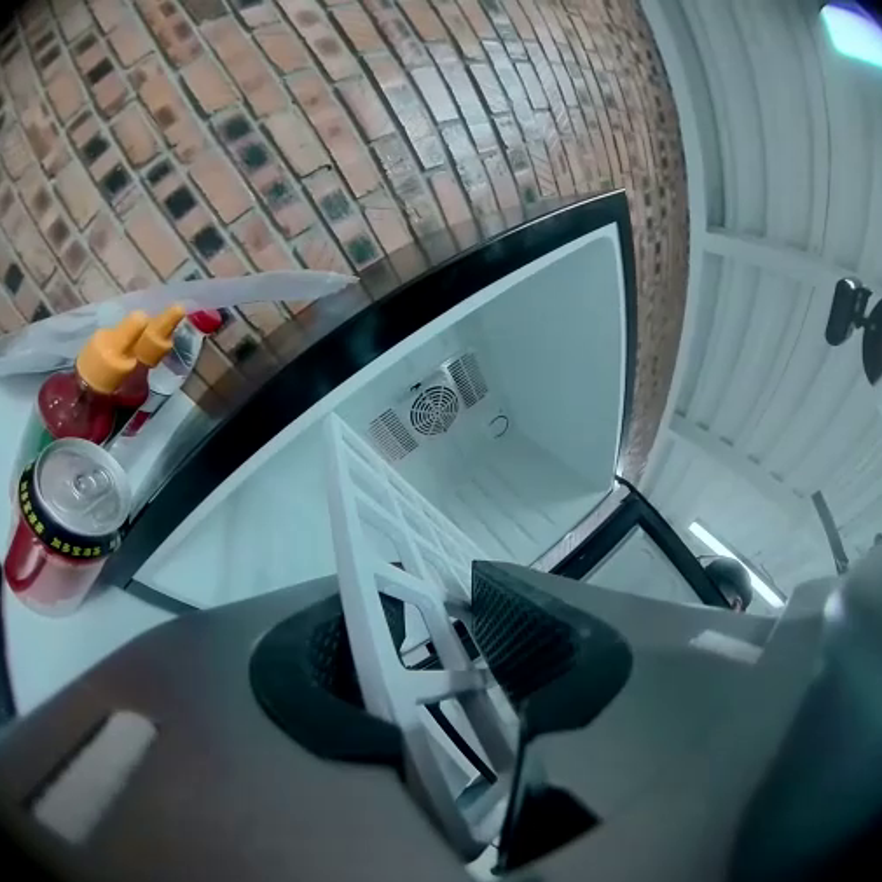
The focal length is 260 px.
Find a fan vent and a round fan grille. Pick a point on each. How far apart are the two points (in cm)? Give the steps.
Fan vent: at (388, 434), depth ≈ 39.4 cm
Round fan grille: at (435, 407), depth ≈ 40.1 cm
Gap in the image plane ≈ 8.2 cm
Depth gap = 40.1 - 39.4 = 0.7 cm
Straight-line distance = sqrt(gap in the image plane^2 + depth gap^2) = sqrt(8.2^2 + 0.7^2) = 8.2 cm
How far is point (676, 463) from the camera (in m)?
2.094
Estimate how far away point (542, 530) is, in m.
0.387
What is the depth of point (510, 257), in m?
0.121
